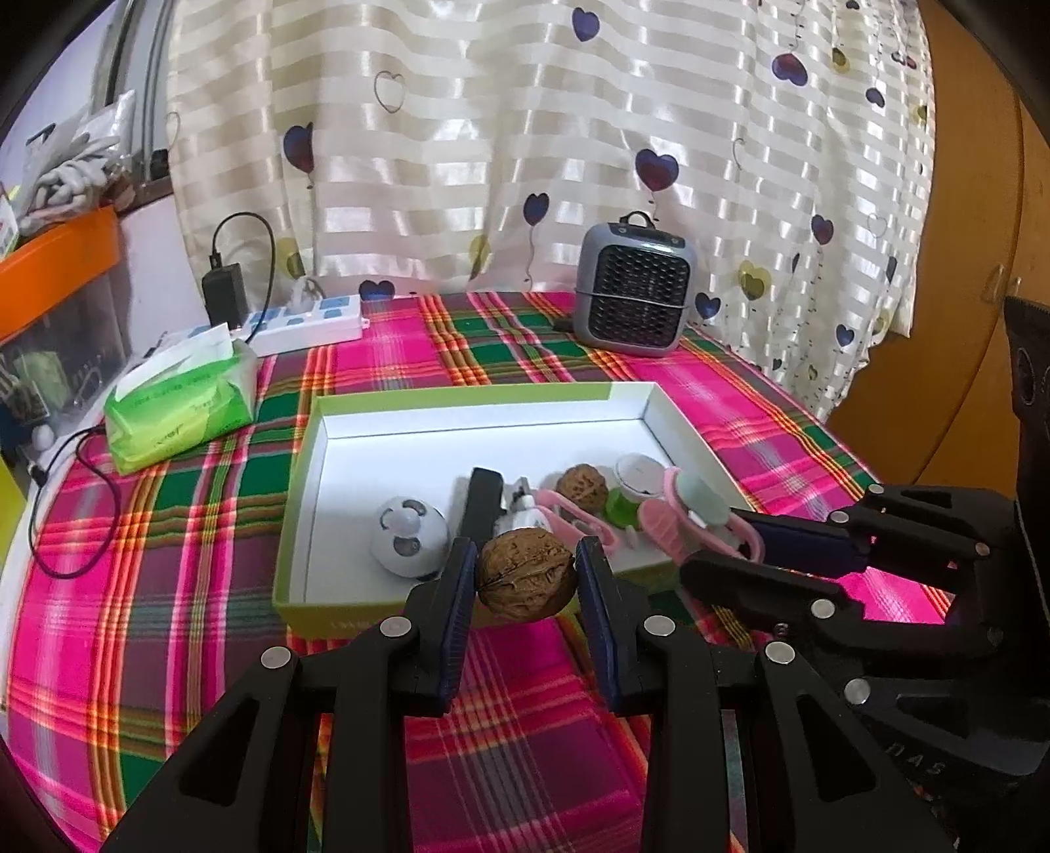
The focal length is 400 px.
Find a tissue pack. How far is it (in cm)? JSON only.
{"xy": [195, 407], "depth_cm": 22.1}
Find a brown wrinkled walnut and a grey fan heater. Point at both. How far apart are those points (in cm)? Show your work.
Brown wrinkled walnut: pixel (526, 579), depth: about 10.5 cm
Grey fan heater: pixel (636, 283), depth: about 35.5 cm
Difference across the image: about 21.9 cm
Depth difference = 35.5 - 10.5 = 25.0 cm
Total distance = sqrt(difference across the image^2 + depth difference^2) = sqrt(21.9^2 + 25.0^2) = 33.2 cm
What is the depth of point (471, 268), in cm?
48.4
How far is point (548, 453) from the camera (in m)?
0.269
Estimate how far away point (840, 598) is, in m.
0.080
